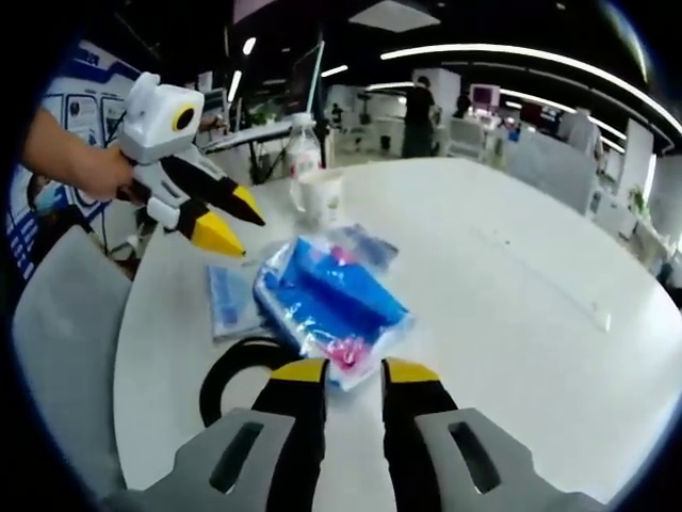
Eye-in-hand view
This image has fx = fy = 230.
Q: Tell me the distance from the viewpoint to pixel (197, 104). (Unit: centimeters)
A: 13.6
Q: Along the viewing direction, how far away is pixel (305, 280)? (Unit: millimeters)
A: 204
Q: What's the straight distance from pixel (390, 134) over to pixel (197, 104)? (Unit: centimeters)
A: 467.7
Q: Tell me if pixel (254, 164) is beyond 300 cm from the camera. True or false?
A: False.
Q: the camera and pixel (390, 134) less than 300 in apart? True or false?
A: True.
